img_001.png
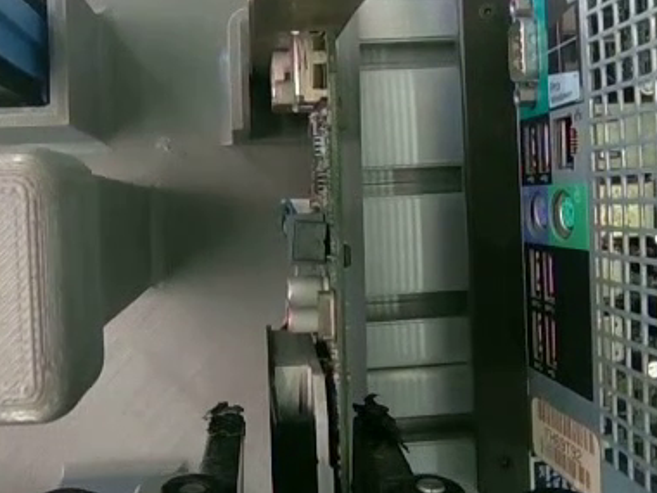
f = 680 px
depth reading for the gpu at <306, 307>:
142 millimeters
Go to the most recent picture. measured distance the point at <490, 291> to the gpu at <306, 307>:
82 millimeters
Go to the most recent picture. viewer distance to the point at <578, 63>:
168 millimeters
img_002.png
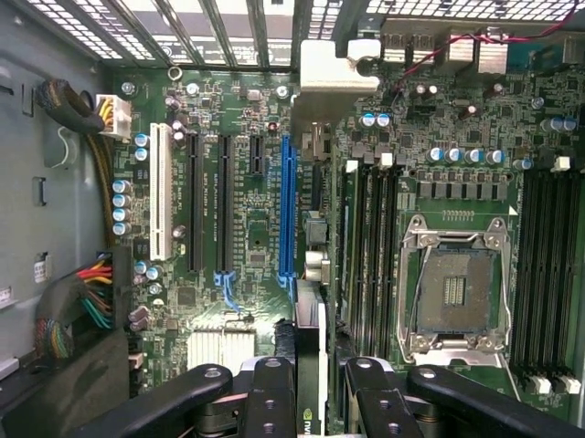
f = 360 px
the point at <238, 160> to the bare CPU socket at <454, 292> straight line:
172 millimeters
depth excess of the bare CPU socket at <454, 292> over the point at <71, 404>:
81 millimeters
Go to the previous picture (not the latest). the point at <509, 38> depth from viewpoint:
197 millimeters
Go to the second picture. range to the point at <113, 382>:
203 millimeters
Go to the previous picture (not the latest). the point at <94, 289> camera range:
75 millimeters
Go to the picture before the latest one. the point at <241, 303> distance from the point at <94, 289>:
135 millimeters
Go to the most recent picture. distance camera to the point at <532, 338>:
247 millimeters
